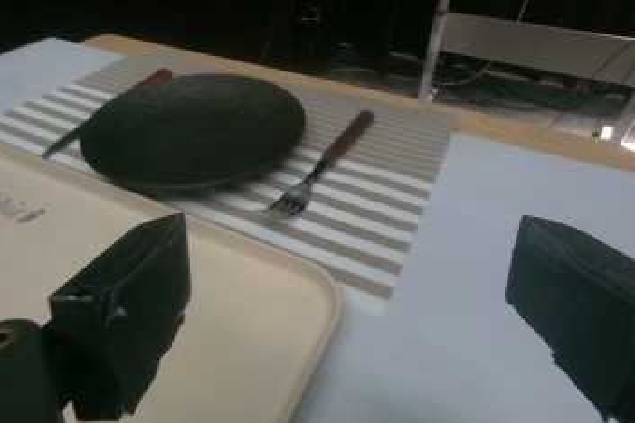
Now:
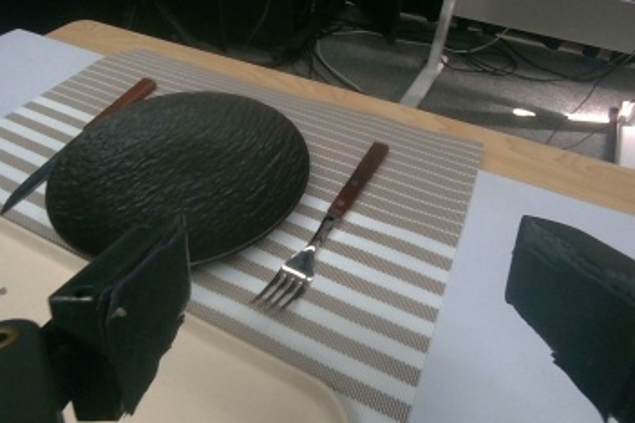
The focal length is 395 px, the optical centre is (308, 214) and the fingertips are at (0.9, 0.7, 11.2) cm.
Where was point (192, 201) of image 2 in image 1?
[205, 151]
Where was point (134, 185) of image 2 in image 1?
[155, 139]
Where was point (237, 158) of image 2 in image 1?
[244, 121]
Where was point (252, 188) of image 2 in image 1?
[256, 141]
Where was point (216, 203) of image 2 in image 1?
[225, 151]
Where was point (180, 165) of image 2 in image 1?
[194, 126]
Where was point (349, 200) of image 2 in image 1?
[339, 151]
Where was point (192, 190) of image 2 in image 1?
[204, 143]
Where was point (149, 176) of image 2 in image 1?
[167, 133]
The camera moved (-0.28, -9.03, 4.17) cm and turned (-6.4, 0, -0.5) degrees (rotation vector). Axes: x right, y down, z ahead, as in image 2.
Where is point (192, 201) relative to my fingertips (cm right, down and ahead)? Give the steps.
Match in image 1: (205, 151)
Lens distortion: small
Without the rotation = (205, 151) rotated by (6.4, 0, 0.5) degrees = (203, 104)
Disparity in y = 104 - 201 = -97 px
Pixels from centre = 104 - 214 = -110 px
Depth = (focal length * move down - pixels from centre * move ahead) / disparity = (395 * (-9.03) - (-110) * 4.17) / (-97) = (-3566.85 - (-458.7)) / (-97) = -3108.15 / (-97) = 32.0 cm
Right of the camera = (x - centre x) * depth / focal length = (192 - 308) * 32.0 / 395 = -9.4 cm
Down from the camera = (y - centre y) * depth / focal length = (201 - 214) * 32.0 / 395 = -1.1 cm
Offset = (right, down, depth) - fingertips = (-9.4, -1.1, 32.0) - (0.9, 0.7, 11.2) = (-10.3, -1.8, 20.8) cm
Between the fingers? no
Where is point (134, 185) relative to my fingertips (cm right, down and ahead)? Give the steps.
Match in image 1: (155, 139)
Lens distortion: small
Without the rotation = (155, 139) rotated by (6.4, 0, 0.5) degrees = (152, 91)
Disparity in y = 91 - 185 = -94 px
Pixels from centre = 91 - 214 = -123 px
Depth = (focal length * move down - pixels from centre * move ahead) / disparity = (395 * (-9.03) - (-123) * 4.17) / (-94) = (-3566.85 - (-512.91)) / (-94) = -3053.94 / (-94) = 32.5 cm
Right of the camera = (x - centre x) * depth / focal length = (134 - 308) * 32.5 / 395 = -14.3 cm
Down from the camera = (y - centre y) * depth / focal length = (185 - 214) * 32.5 / 395 = -2.4 cm
Offset = (right, down, depth) - fingertips = (-14.3, -2.4, 32.5) - (0.9, 0.7, 11.2) = (-15.2, -3.1, 21.3) cm
Between the fingers? no
